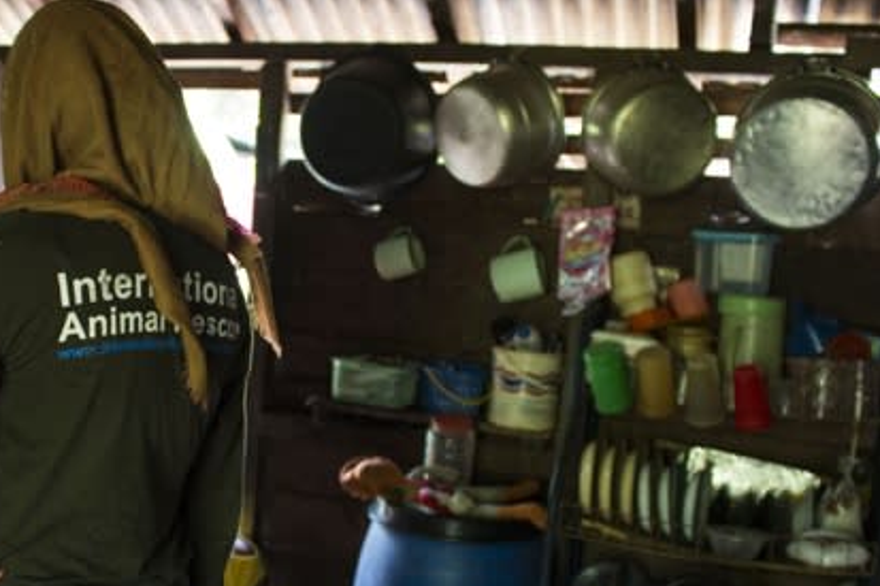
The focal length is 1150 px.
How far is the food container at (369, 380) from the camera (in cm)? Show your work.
Endpoints: (330, 379), (418, 386)
Actual size ≈ 27.5 cm
Size in pixels = √((418 - 330)² + (386 - 379)²) = 88 px
Depth = focal length · actual size / size in pixels = 1150 · 27.5 / 88 = 359.4 cm
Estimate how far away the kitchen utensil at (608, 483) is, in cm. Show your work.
Endpoints: (610, 445), (603, 519)
Actual size ≈ 19.9 cm
Size in pixels = √((610 - 603)² + (519 - 445)²) = 74 px
Depth = focal length · actual size / size in pixels = 1150 · 19.9 / 74 = 309.3 cm
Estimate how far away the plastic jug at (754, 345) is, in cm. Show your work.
Endpoints: (731, 293), (731, 409)
Actual size ≈ 29.9 cm
Size in pixels = 409 - 293 = 116 px
Depth = focal length · actual size / size in pixels = 1150 · 29.9 / 116 = 296.4 cm
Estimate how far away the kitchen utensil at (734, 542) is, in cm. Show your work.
Endpoints: (705, 532), (769, 540)
Actual size ≈ 16.0 cm
Size in pixels = √((769 - 705)² + (540 - 532)²) = 64 px
Depth = focal length · actual size / size in pixels = 1150 · 16.0 / 64 = 287.5 cm
